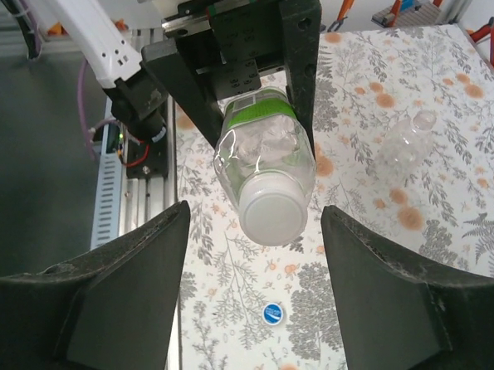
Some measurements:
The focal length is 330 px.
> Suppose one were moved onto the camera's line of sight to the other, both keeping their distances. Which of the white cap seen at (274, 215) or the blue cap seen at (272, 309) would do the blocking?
the white cap
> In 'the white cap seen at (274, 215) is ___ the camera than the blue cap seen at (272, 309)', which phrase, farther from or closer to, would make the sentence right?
closer to
